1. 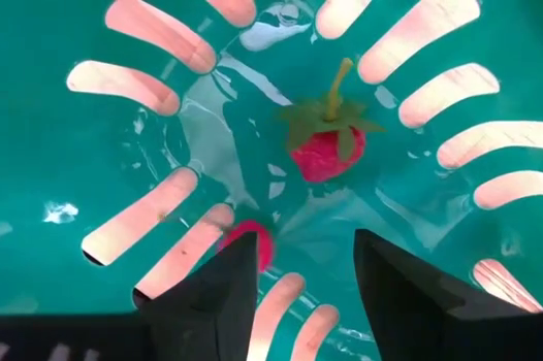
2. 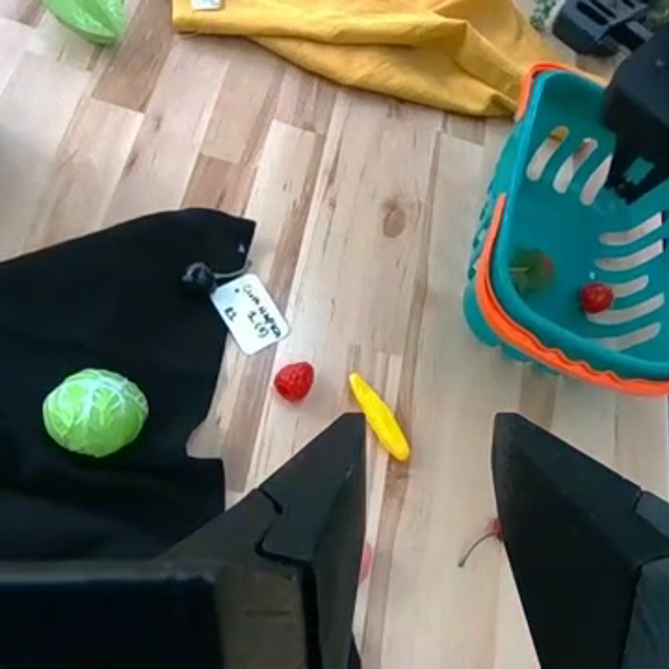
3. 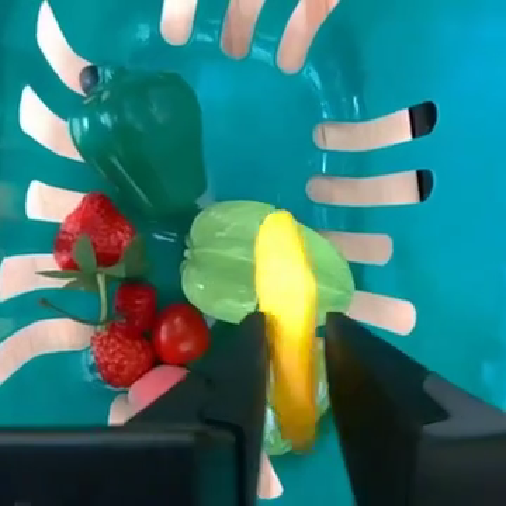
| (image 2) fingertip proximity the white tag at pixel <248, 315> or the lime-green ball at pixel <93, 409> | the lime-green ball |
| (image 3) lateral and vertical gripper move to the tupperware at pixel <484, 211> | 64 mm to the right / 18 mm up |
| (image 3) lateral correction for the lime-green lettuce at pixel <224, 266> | left |
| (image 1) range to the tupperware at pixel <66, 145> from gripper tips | 95 mm |
